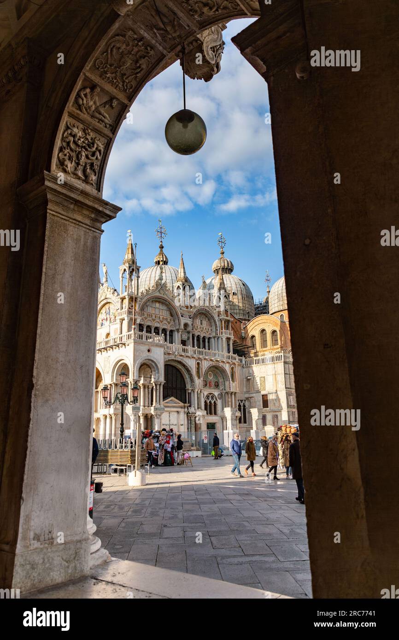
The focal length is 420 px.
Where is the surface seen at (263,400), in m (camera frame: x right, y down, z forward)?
(6.06, 7.62, 39.19)

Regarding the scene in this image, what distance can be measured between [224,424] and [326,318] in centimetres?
3562

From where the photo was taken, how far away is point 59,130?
13.3 feet

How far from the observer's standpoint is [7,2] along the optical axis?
167 inches

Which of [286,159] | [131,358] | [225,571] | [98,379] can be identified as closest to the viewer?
[286,159]

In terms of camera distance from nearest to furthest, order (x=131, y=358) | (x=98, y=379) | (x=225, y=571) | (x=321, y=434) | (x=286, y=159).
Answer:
(x=321, y=434), (x=286, y=159), (x=225, y=571), (x=131, y=358), (x=98, y=379)

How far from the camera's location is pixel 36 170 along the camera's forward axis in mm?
4199

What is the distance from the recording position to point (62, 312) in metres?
3.94

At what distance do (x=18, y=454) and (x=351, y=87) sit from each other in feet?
11.6

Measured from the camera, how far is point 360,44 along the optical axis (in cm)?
217

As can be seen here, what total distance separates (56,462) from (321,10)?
12.3ft

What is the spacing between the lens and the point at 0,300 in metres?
4.05

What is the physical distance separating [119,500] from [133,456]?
6731mm

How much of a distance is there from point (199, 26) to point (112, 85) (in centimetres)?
103

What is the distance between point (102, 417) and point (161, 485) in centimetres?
1957

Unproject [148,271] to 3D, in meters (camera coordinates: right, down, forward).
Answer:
(-5.58, -5.23, 45.19)

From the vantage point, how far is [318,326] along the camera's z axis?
81.9 inches

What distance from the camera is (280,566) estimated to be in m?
4.10

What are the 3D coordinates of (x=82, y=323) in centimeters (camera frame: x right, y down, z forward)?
(-114, 3, 407)

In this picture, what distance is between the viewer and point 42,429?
3555 mm

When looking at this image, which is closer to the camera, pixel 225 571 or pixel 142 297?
pixel 225 571

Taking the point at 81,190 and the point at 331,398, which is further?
the point at 81,190
